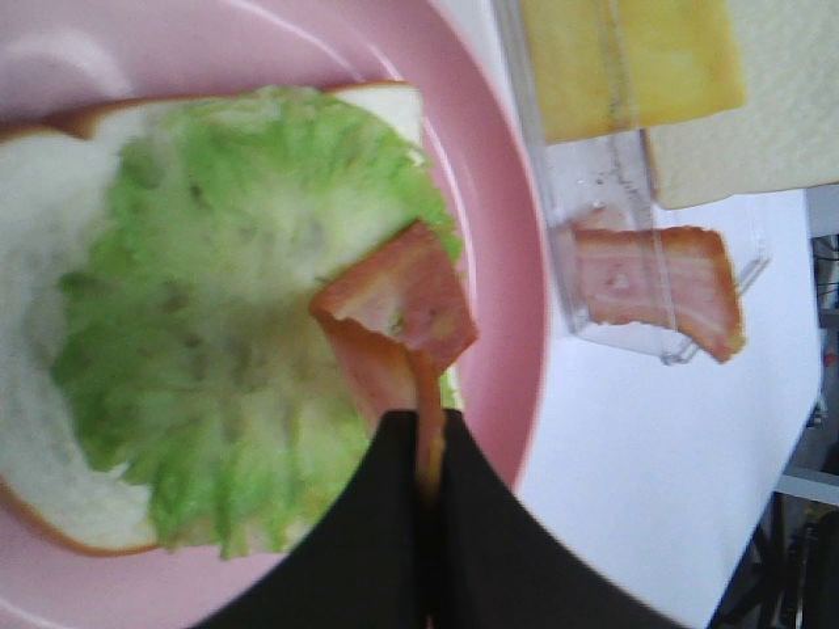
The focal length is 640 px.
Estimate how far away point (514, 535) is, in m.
0.077
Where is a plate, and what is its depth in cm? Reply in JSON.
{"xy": [74, 53], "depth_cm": 14.4}
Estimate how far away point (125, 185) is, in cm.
13.3
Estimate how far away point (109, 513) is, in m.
0.134
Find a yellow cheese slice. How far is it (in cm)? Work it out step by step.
Pixel: (677, 45)
Endpoints: (534, 72), (734, 37)
Span in the image = sqrt((734 - 534)**2 + (72 - 37)**2) = 203 px
Real span ~ 7.6 cm
Depth = focal length * real span / span in the image = 640 * 7.6 / 203 = 24.0 cm
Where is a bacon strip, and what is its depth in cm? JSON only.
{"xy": [616, 261], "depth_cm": 26.9}
